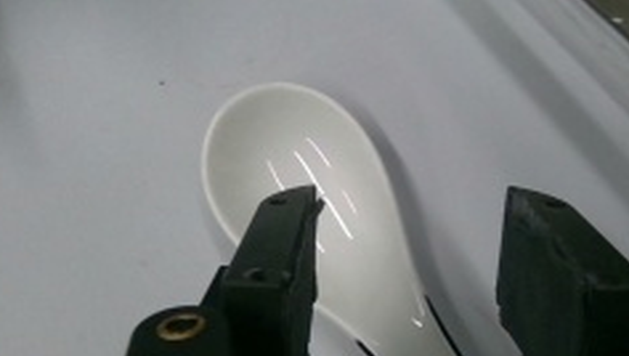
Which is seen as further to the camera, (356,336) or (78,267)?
(78,267)

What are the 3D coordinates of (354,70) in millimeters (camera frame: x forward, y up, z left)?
(172, 32, -12)

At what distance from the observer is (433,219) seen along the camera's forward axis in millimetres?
146

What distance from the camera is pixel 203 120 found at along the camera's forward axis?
0.584 ft

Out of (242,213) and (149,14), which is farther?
(149,14)

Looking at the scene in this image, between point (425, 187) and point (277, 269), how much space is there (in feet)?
0.273

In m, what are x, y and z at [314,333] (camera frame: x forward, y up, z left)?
(0.141, -0.038, 0.000)

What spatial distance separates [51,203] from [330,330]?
0.317ft

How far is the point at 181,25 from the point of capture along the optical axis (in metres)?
0.198

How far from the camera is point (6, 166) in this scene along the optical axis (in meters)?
0.190

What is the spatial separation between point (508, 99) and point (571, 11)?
0.113ft

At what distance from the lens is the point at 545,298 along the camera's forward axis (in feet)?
0.254

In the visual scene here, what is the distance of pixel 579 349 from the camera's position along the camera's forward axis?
0.220 feet

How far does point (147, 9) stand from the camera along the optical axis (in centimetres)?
20.5

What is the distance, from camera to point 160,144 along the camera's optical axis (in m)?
0.178

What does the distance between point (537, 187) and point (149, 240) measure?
0.106m

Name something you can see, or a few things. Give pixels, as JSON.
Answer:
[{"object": "spoon", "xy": [322, 211]}]

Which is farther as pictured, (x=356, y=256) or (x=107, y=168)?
(x=107, y=168)
